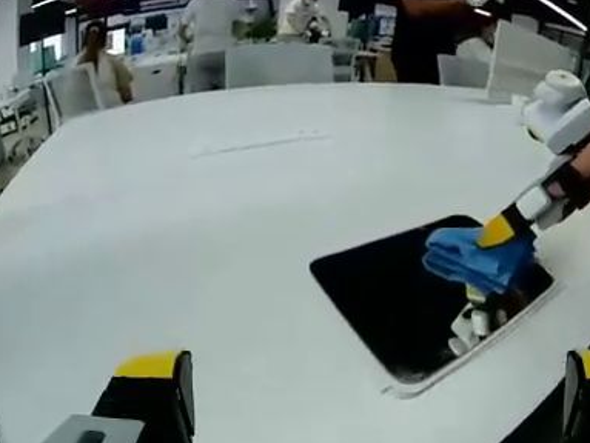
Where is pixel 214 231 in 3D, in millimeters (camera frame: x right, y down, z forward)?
(-101, 12, 400)

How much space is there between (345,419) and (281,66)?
4.290 ft

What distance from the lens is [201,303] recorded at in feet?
0.98

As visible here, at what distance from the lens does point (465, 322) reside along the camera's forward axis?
0.831 feet

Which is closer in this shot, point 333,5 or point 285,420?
point 285,420

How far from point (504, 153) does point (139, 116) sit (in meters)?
1.09

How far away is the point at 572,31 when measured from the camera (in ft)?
9.82

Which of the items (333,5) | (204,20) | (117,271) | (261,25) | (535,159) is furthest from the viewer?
(333,5)

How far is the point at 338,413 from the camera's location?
0.20m

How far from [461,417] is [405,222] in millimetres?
262

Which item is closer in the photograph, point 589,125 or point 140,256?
point 589,125

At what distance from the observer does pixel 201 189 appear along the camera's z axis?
49.5 cm

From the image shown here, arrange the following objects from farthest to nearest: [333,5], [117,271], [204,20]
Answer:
[333,5], [204,20], [117,271]

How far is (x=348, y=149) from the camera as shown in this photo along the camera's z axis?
625mm

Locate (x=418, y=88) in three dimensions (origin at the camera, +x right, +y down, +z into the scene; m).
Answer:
(0.540, -0.621, 1.334)

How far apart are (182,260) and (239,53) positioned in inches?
42.32

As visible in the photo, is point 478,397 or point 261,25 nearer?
point 478,397

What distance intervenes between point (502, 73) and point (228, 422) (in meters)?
1.52

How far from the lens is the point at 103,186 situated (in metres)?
0.53

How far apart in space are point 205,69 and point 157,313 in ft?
7.92

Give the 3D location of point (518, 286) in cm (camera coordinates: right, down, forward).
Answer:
(22.9, 7.1, 27.7)

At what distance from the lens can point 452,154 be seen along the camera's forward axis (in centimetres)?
62.2

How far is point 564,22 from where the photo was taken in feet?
9.85
